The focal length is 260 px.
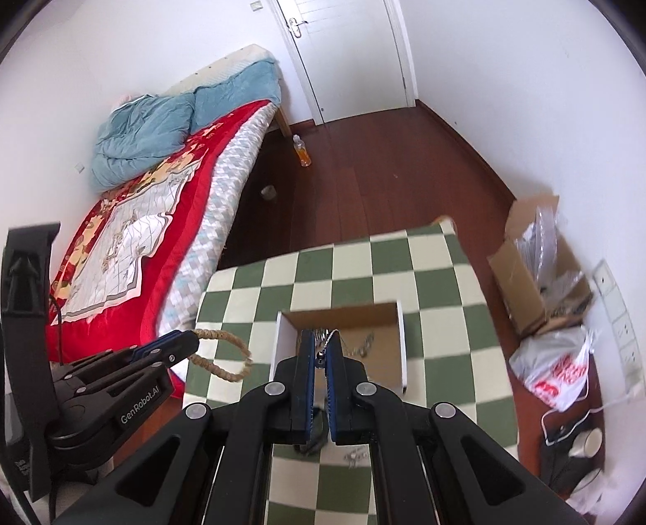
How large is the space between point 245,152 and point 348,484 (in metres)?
1.142

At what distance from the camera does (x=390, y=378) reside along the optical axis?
0.324 meters

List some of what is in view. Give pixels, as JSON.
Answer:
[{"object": "white plastic bag", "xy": [557, 372]}]

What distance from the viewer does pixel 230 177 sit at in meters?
0.858

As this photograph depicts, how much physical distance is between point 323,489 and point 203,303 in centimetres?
43.4

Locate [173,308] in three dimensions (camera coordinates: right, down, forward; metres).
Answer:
(-0.340, 0.102, 0.503)

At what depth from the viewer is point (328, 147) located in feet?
5.477

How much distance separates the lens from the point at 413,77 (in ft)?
5.249

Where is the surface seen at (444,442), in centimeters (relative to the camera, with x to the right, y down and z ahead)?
(3.1, 4.5, 4.7)

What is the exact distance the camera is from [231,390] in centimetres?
37.3

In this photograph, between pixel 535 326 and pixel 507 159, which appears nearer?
pixel 535 326

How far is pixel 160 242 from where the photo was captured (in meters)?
0.648

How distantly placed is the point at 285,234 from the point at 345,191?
39.3 cm

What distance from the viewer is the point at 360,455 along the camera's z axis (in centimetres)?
26.8

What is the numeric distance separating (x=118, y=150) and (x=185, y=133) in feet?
1.859

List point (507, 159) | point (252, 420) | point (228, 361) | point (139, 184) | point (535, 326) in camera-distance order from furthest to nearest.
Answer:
point (139, 184)
point (507, 159)
point (535, 326)
point (228, 361)
point (252, 420)

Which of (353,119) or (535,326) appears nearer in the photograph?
(535,326)

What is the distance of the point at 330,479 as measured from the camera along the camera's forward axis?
0.253m
